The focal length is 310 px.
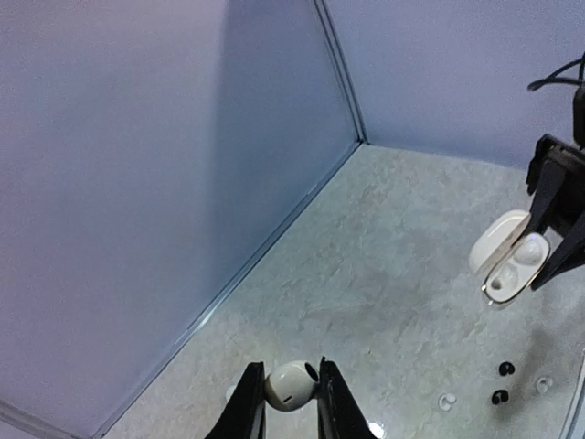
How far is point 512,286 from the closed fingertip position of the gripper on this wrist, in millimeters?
139

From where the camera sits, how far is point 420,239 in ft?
2.017

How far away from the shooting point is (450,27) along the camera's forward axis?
567 millimetres

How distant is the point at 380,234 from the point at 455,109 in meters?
0.401

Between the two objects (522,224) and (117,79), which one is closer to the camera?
(522,224)

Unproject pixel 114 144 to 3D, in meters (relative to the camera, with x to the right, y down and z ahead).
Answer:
(-0.306, -0.122, 0.476)

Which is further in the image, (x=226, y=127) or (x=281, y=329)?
(x=226, y=127)

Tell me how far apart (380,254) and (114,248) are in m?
0.527

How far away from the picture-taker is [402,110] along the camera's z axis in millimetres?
832

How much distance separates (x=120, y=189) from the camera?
0.503 meters

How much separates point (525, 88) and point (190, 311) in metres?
0.938

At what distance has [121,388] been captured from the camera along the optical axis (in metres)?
0.562

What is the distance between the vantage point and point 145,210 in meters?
0.548

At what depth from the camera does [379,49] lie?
73.9cm

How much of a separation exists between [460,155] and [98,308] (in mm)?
974

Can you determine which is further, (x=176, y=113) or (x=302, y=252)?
(x=302, y=252)

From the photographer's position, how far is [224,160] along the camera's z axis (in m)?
0.657

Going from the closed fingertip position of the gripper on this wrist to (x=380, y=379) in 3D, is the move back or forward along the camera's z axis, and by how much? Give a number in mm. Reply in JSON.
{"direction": "forward", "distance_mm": 349}

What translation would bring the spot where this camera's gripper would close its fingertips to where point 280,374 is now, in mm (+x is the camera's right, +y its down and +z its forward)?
(-3, -3, -4)

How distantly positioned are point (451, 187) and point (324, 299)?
0.405 m

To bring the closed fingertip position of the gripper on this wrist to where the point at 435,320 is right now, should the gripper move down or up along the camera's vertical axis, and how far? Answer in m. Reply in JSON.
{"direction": "down", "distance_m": 0.130}

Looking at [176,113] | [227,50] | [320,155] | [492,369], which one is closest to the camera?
[492,369]

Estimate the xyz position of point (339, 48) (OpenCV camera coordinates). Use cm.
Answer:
(14.5, -48.6, 81.3)

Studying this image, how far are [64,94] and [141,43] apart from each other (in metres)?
0.165

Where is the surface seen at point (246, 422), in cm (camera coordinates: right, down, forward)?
(-1.0, 4.8, 6.1)

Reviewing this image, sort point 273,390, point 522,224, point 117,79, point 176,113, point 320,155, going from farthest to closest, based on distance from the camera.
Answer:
point 320,155
point 176,113
point 117,79
point 522,224
point 273,390

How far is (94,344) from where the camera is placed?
0.508 metres
